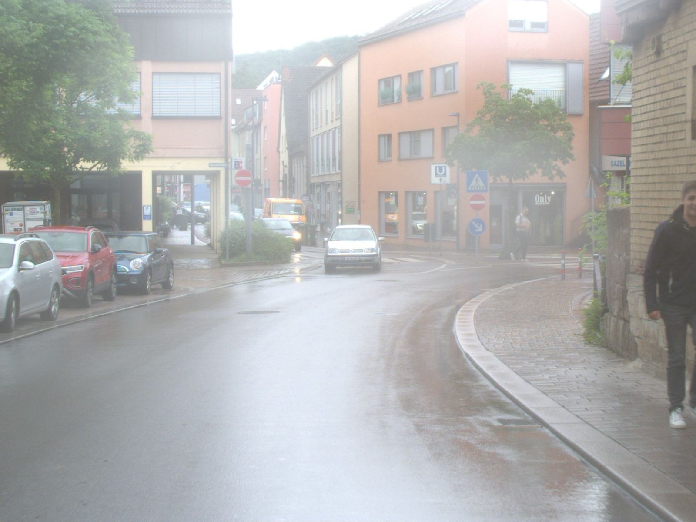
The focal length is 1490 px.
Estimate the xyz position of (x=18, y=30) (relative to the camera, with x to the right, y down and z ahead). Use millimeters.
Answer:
(-3628, -2523, 16333)

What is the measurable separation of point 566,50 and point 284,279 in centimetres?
2269

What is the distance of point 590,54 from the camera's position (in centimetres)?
6716

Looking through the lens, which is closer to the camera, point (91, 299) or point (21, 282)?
point (21, 282)

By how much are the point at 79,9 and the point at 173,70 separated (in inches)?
1324

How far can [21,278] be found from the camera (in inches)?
891

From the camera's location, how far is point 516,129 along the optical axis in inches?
2095

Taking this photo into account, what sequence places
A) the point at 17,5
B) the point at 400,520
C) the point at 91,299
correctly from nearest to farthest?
the point at 400,520 → the point at 17,5 → the point at 91,299

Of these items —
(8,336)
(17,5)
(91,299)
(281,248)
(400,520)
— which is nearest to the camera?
(400,520)

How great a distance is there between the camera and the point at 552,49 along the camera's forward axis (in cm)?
6659

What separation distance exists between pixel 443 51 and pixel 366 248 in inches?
1001

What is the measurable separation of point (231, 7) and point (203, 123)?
162 inches

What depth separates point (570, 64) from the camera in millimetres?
66992

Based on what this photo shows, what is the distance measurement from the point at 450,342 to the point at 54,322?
34.0 m

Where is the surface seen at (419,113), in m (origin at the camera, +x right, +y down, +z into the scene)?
(3.48, -7.13, 72.81)

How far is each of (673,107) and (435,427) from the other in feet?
15.3

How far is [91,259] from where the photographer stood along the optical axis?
1122 inches

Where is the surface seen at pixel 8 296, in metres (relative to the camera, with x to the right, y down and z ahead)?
(-5.09, 0.53, 22.28)

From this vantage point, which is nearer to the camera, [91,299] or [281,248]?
[91,299]

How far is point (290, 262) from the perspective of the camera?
49.9 meters

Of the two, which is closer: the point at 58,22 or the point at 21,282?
the point at 58,22

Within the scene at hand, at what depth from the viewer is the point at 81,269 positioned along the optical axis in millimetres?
28211

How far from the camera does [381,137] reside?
78.1 m
